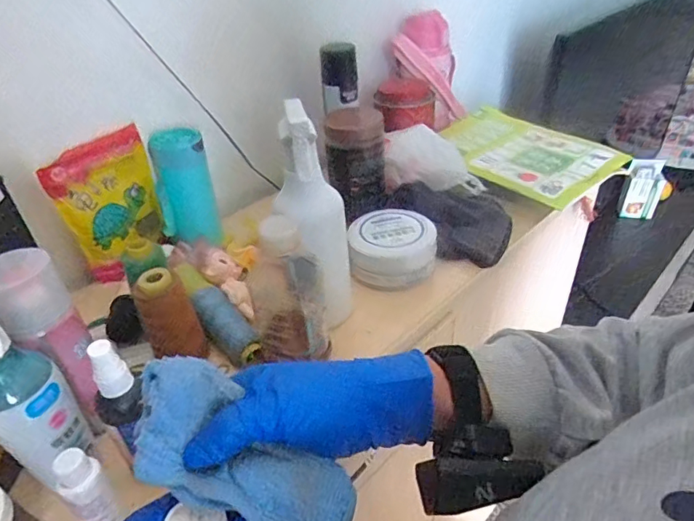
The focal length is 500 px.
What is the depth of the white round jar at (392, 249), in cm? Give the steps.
Edge pixels: (348, 249), (436, 249)
True size: about 10.5 cm
Apparent size = 436 - 348 = 88 px
Distance = focal length * true size / apparent size = 500 * 10.5 / 88 = 59.7 cm
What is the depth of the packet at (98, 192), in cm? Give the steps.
Edge pixels: (55, 159), (123, 276)
True size: about 16.3 cm
Apparent size = sqrt((123 - 55)^2 + (276 - 159)^2) = 135 px
Distance = focal length * true size / apparent size = 500 * 16.3 / 135 = 60.4 cm
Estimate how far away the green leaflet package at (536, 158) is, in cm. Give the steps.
Edge pixels: (441, 131), (600, 183)
True size: about 24.5 cm
Apparent size = sqrt((600 - 441)^2 + (183 - 131)^2) = 167 px
Distance = focal length * true size / apparent size = 500 * 24.5 / 167 = 73.4 cm
